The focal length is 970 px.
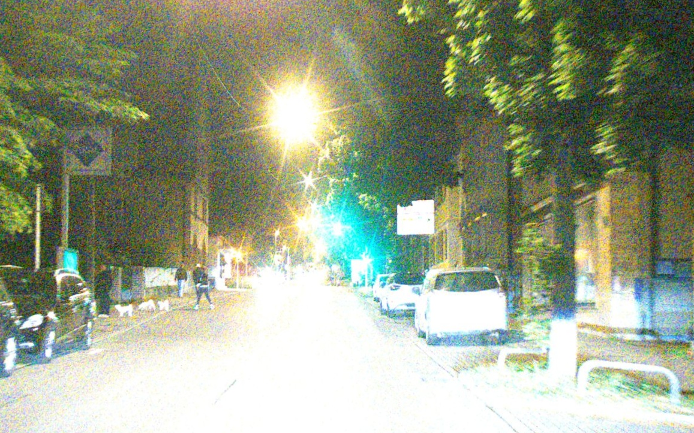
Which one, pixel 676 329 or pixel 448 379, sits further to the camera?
pixel 676 329

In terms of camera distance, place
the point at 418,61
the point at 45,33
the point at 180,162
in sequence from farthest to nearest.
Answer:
the point at 180,162, the point at 418,61, the point at 45,33

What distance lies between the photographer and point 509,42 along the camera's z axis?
12.9m

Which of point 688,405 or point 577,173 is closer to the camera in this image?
point 688,405

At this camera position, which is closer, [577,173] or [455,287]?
[577,173]

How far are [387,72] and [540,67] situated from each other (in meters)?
26.7

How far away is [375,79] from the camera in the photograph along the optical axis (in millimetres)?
40775

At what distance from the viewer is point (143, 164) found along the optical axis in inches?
2472

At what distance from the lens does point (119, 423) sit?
9618 millimetres

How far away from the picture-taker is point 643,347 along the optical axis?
18.1 m

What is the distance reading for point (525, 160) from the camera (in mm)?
13207

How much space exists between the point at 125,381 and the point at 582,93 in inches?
279

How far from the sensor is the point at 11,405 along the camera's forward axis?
1083 cm

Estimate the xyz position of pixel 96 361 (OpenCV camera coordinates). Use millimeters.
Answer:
(-4226, 2335, 16289)

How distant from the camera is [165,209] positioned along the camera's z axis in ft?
205

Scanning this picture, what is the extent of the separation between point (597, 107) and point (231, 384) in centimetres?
590

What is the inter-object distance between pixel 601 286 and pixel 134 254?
33.1 m

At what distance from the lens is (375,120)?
126ft

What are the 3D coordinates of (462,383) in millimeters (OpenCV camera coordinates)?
(1588, 2193, 13217)

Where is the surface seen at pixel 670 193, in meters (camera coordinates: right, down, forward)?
(7.00, -0.47, 20.98)

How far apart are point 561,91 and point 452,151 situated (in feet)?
112

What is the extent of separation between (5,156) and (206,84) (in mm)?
50978

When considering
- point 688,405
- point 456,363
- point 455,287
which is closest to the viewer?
point 688,405
